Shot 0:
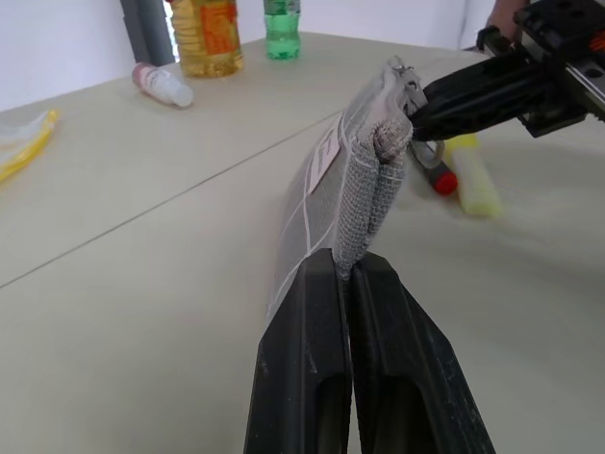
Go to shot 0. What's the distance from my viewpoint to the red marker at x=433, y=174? 11 inches
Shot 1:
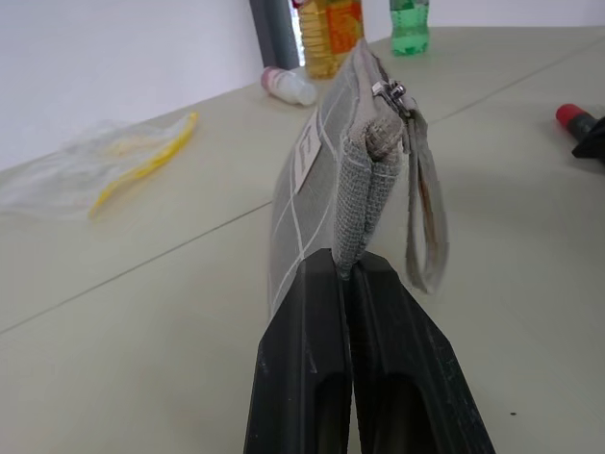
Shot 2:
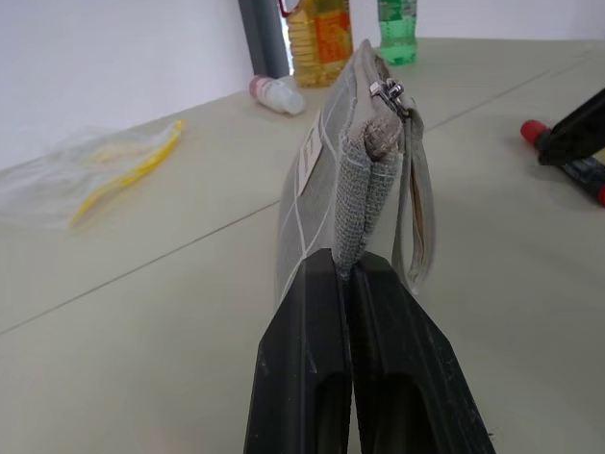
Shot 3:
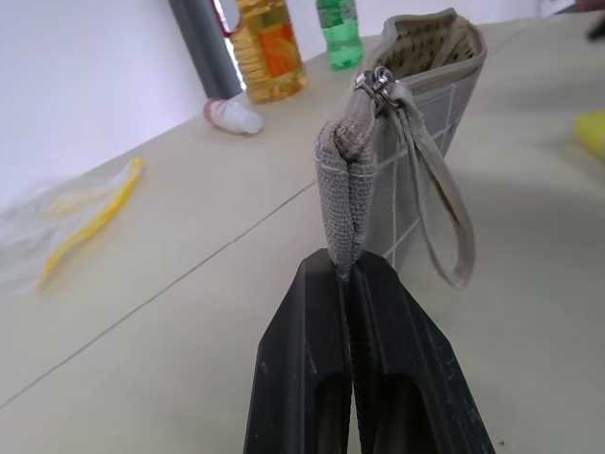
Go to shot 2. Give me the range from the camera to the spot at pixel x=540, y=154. 10 inches
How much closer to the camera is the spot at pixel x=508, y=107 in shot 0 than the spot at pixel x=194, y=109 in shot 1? 17 inches
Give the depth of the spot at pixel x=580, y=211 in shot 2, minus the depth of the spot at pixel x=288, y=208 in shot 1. 3 inches
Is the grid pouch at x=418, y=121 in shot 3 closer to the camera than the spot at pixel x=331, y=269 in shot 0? no
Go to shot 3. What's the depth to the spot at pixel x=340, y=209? 3 inches
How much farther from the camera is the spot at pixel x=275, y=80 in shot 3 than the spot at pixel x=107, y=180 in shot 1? 6 inches
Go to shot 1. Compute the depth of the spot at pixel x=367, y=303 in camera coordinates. 3 inches
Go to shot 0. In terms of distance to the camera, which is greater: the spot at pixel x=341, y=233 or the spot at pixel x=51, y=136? the spot at pixel x=51, y=136
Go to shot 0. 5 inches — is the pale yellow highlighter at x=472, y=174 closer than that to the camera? no
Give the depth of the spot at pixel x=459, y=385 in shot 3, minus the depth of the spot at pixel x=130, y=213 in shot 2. -11 inches
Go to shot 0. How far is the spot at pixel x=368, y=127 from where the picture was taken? 3 inches
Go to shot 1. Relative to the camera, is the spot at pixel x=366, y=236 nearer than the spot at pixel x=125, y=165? yes
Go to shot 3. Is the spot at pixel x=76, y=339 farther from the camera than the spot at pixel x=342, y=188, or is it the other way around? the spot at pixel x=76, y=339
